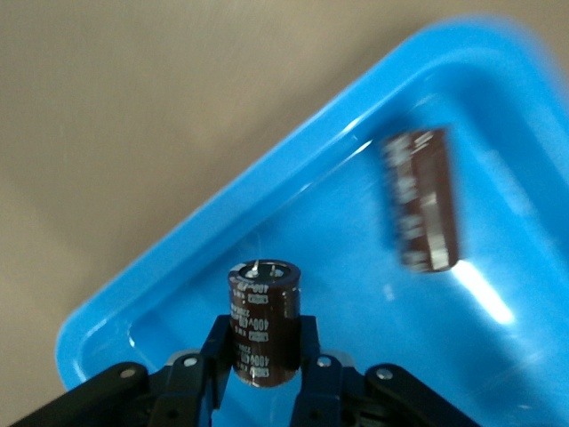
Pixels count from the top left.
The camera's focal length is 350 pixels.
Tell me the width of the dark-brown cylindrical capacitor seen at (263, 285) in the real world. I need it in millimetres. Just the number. 27
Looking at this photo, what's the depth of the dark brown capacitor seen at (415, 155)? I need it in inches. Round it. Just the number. 5
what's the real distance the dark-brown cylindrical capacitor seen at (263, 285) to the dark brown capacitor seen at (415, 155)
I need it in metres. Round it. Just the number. 0.08
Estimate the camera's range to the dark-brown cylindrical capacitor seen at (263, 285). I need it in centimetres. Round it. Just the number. 13
